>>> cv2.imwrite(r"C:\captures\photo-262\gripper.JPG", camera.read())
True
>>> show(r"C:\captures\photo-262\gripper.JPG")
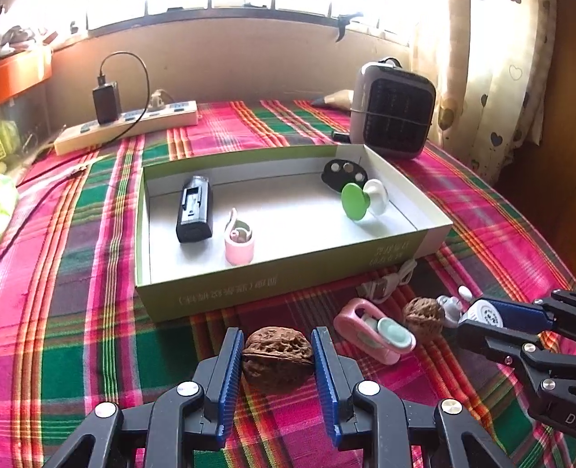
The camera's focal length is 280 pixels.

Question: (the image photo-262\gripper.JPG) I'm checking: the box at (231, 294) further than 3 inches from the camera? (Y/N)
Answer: Y

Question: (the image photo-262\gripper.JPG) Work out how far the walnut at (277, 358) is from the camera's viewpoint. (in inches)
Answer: 3.8

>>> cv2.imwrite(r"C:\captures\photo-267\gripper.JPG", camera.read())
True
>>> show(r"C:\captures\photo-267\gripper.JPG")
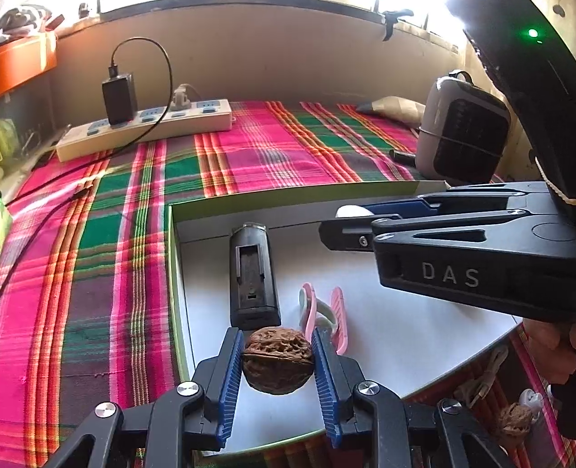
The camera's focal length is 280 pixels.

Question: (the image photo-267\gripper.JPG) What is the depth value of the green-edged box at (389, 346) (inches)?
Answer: 5.7

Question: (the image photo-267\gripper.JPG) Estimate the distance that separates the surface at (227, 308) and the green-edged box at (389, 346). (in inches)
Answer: 3.8

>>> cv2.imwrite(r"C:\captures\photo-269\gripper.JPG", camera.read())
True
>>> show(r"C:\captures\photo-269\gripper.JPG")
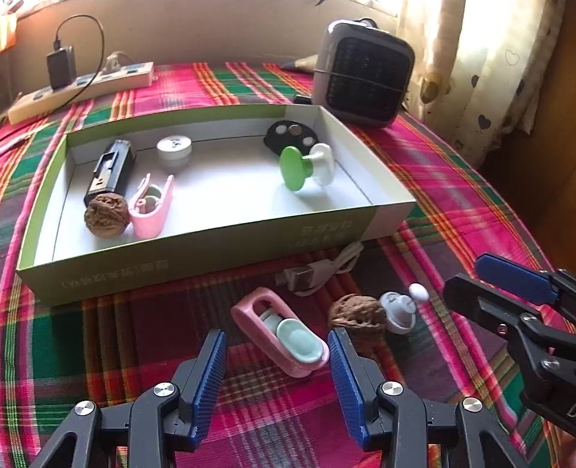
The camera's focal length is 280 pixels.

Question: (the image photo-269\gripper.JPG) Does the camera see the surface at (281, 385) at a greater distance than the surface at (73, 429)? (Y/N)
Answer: Y

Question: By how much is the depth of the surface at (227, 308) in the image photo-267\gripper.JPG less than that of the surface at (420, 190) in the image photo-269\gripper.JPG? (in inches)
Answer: 4.2

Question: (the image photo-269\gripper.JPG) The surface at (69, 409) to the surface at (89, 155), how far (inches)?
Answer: 7.8

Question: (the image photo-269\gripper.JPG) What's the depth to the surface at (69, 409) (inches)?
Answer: 3.2

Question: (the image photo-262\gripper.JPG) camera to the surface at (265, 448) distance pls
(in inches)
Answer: 4.1

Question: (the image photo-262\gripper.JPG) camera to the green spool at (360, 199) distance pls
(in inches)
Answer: 9.1

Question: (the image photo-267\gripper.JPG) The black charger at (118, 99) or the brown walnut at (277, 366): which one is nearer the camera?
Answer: brown walnut

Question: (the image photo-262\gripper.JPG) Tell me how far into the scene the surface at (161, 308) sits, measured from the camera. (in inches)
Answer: 5.6

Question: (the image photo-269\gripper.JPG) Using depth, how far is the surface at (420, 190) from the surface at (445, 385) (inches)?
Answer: 7.5

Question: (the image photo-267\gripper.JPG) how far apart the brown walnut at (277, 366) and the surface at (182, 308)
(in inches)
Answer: 2.5

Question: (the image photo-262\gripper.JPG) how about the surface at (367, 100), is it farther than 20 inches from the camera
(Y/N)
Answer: N

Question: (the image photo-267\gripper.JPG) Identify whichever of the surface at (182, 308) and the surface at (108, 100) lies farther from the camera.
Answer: surface at (108, 100)

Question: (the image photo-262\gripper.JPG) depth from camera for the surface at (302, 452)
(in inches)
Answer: 4.1

